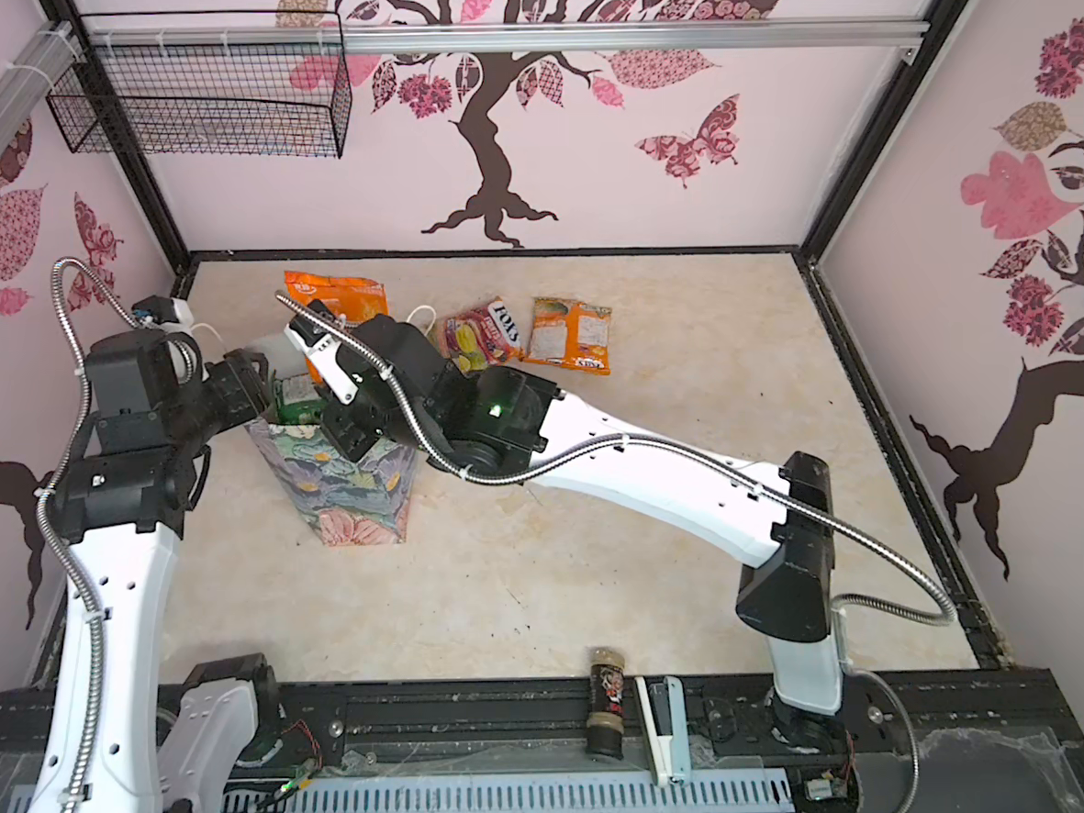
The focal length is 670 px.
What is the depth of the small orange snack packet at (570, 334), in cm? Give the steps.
Actual size ~ 14.0 cm
Edges: (527, 327), (613, 340)
Size in pixels = sqrt((613 - 527)**2 + (340 - 327)**2) = 87 px
Distance from the camera = focal length * actual size / size in pixels = 670 * 14.0 / 87 = 107.8 cm
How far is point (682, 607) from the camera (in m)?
0.847
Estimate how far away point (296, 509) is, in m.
0.873
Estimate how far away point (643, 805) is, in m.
0.712
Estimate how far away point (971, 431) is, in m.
0.864
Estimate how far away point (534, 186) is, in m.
1.192
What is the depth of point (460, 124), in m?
1.083
